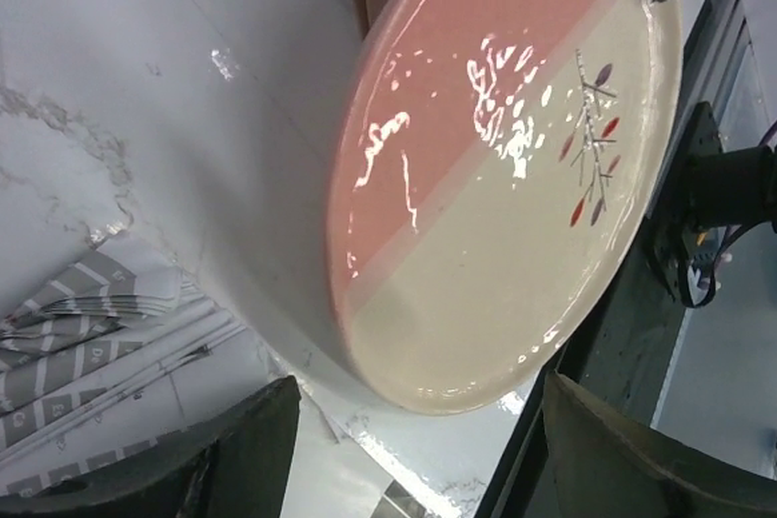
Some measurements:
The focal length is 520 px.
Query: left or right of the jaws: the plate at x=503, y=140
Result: right
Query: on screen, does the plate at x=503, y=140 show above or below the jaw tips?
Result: above
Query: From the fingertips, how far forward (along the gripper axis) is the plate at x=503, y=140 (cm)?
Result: 9.5
